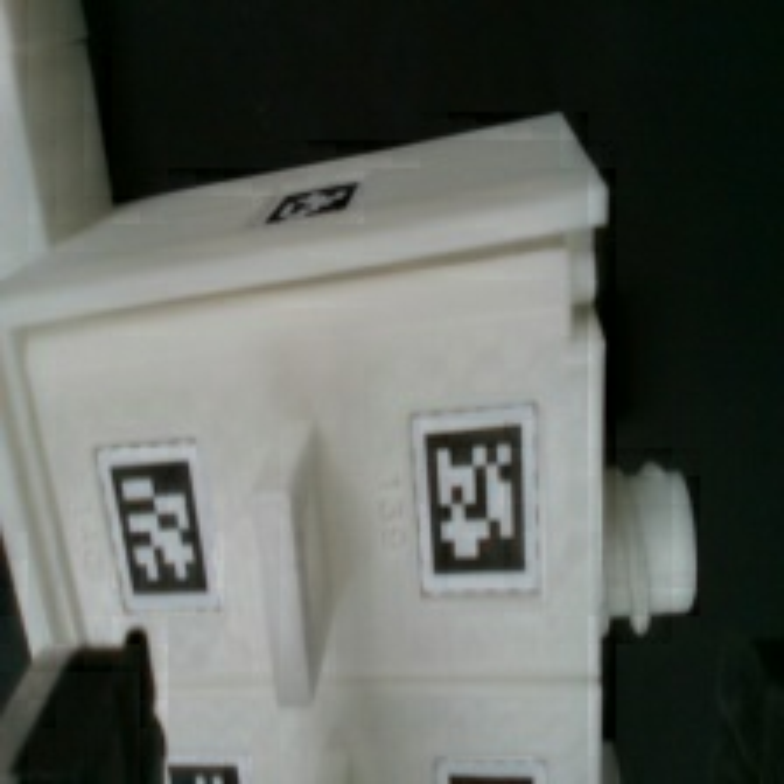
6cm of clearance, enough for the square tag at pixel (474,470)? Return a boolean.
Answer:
true
